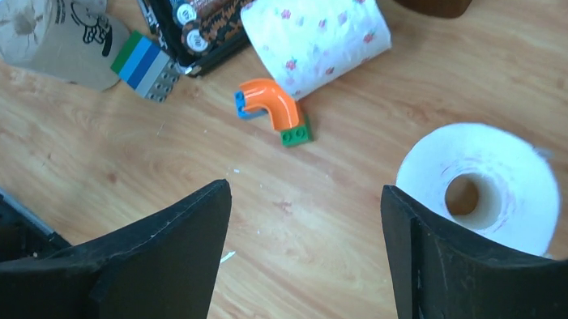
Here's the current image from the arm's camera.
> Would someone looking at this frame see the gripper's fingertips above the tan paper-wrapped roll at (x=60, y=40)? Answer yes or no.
No.
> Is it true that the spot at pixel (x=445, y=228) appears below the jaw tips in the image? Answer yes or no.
Yes.
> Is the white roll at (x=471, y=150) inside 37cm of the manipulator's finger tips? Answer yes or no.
yes
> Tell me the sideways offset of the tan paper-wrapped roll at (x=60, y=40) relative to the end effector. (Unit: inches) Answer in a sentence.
With respect to the gripper tips, the lateral displacement of the tan paper-wrapped roll at (x=60, y=40) is 11.7in left.
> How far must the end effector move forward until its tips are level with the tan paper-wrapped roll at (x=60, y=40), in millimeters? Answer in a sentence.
Looking down the gripper's axis, the fingertips are behind the tan paper-wrapped roll at (x=60, y=40) by 271mm.
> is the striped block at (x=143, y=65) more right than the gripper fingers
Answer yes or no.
no
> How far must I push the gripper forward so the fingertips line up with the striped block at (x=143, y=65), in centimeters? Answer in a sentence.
The approach-axis offset between the TCP and the striped block at (x=143, y=65) is 28.9cm.
